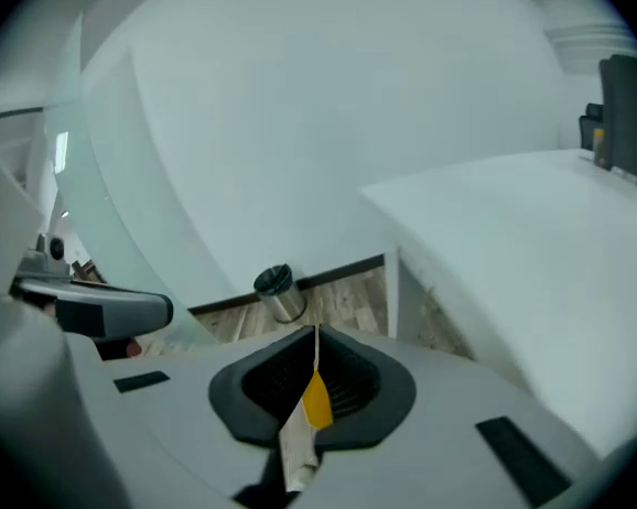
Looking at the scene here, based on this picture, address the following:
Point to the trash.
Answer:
[315,401]

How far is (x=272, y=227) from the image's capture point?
3.232ft

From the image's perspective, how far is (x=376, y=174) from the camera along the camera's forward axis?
851 millimetres

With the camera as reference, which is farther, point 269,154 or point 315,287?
point 315,287

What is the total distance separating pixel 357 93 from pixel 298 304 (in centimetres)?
124.8

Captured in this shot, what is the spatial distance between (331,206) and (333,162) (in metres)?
0.25

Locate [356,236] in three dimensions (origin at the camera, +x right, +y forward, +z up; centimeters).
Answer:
(24.6, 105.4, 11.6)

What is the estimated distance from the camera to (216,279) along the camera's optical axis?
1.15 metres

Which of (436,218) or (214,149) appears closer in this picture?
(436,218)

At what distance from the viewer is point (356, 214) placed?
975 millimetres

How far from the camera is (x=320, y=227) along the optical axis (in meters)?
1.01

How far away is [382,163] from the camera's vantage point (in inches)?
32.27

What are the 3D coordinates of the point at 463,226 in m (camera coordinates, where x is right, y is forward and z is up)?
(0.115, 0.106, 0.020)

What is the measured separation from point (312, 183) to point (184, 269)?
115.9 centimetres

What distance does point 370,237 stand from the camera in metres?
1.07

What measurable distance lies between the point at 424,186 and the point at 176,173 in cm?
122.0

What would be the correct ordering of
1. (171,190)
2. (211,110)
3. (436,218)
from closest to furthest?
1. (436,218)
2. (211,110)
3. (171,190)

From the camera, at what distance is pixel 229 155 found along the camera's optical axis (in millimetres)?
752
